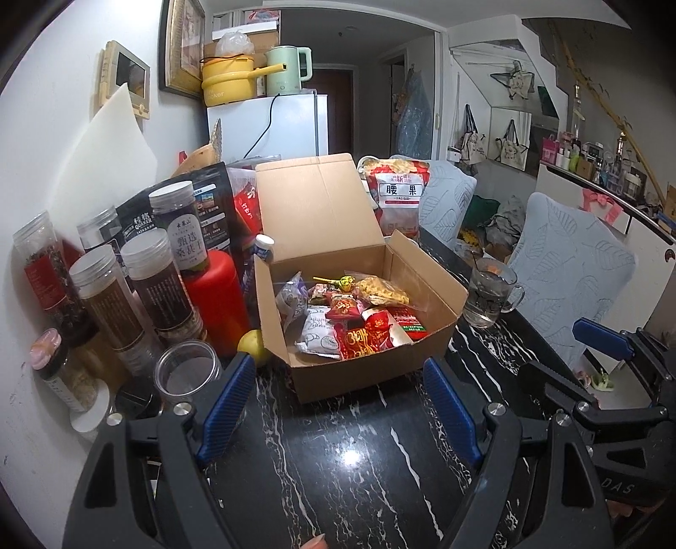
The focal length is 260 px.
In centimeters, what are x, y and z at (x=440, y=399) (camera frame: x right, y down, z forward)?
(4.4, 4.8, 9.5)

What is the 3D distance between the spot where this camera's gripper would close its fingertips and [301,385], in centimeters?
19.4

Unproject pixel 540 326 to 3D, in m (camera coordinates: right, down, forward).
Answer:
(0.625, 0.125, 0.611)

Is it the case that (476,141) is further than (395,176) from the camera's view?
Yes

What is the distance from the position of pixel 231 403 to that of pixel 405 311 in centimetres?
39.8

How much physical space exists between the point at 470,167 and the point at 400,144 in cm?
65.8

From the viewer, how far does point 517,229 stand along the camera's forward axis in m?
1.71

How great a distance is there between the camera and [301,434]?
28.9 cm

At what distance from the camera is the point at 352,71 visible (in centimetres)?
286.5

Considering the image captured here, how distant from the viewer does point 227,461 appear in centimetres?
24.9

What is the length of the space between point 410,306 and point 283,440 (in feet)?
0.97

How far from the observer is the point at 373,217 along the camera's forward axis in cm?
52.2

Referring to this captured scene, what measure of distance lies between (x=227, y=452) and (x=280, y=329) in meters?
0.18

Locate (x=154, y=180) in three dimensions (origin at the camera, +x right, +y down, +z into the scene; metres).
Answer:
(-0.417, -0.239, 0.449)

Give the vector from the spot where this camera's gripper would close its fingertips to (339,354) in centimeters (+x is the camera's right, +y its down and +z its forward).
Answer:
(0.4, 6.7, 24.2)

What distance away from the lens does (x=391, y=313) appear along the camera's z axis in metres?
0.43

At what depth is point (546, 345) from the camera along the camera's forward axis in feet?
1.24

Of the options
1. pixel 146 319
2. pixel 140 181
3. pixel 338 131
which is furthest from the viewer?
pixel 338 131

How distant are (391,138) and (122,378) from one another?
3.39 metres

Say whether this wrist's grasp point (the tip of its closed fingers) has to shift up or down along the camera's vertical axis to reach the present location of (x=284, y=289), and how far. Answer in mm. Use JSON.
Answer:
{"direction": "up", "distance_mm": 29}

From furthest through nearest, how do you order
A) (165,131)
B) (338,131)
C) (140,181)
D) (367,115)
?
(338,131)
(367,115)
(165,131)
(140,181)

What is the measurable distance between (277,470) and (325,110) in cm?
119.3

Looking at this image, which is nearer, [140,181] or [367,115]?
[140,181]

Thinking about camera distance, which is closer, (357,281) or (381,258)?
(357,281)

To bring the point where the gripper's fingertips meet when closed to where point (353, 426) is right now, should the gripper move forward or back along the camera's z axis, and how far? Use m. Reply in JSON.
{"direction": "forward", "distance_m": 0.168}

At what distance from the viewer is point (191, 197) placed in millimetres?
259

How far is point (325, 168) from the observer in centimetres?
54.6
